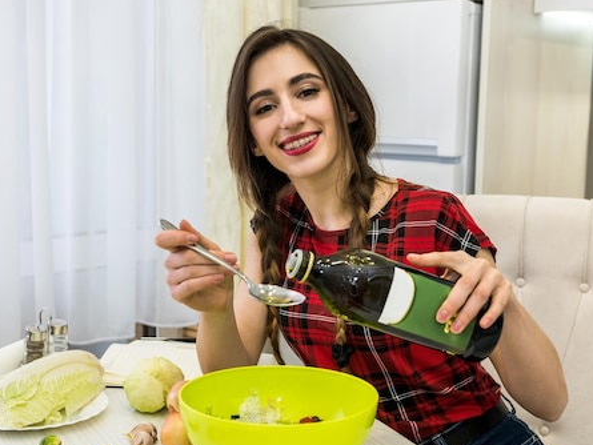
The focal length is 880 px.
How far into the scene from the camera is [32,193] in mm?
2114

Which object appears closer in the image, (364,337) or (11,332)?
(364,337)

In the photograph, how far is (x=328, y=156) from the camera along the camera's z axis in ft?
5.00

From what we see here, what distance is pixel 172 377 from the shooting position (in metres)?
1.28

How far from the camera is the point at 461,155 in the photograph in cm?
256

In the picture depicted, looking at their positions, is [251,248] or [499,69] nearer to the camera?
[251,248]

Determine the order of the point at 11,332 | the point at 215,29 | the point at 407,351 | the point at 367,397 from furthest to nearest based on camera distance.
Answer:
the point at 215,29 > the point at 11,332 > the point at 407,351 > the point at 367,397

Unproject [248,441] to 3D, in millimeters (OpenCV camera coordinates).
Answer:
(-53, 243, 968)

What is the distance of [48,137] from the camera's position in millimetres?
2164

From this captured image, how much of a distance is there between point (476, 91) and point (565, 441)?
1.27m

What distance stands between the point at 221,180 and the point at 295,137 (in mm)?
1053

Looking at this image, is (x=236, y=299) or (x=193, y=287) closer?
(x=193, y=287)

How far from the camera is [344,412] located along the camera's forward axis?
3.80ft

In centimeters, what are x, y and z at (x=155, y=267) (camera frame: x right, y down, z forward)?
(-39, 12, 243)

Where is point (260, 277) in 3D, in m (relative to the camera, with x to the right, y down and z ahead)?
(-0.07, 0.10, 1.59)

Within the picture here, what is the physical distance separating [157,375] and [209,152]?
133cm

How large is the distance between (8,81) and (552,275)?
127cm

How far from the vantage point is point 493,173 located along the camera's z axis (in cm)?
262

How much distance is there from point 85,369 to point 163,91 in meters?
1.29

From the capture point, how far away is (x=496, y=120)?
2592 millimetres

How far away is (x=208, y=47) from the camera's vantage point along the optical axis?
250 cm

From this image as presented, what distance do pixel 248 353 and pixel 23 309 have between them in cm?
84

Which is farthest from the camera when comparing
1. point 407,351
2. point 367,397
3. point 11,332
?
point 11,332
